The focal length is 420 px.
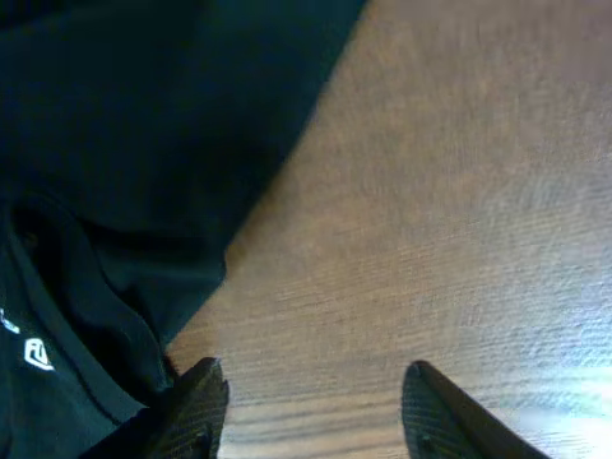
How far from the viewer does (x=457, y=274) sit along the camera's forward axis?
16.5 centimetres

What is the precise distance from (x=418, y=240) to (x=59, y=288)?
16.0 centimetres

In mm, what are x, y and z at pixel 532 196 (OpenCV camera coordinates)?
(86, -12, 155)

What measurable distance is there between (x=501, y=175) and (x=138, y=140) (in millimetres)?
157

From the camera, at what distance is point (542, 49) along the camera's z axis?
149mm

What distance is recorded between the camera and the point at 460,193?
162 mm

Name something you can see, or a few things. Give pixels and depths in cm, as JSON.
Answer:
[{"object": "shirt", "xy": [100, 342], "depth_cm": 18.8}]

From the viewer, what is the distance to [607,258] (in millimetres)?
150

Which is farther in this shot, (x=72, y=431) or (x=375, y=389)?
(x=72, y=431)

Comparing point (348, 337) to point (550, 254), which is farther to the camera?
point (348, 337)

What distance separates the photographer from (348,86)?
169 millimetres

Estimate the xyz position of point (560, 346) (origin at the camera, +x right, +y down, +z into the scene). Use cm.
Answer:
(9.8, 4.5, 15.7)

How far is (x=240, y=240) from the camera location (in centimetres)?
18.9

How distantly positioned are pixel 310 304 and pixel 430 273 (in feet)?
0.174

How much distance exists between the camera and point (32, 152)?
0.207m

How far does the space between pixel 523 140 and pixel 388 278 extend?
0.074 metres

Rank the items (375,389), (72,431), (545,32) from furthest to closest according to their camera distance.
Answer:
(72,431), (375,389), (545,32)

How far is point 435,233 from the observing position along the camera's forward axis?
165 mm
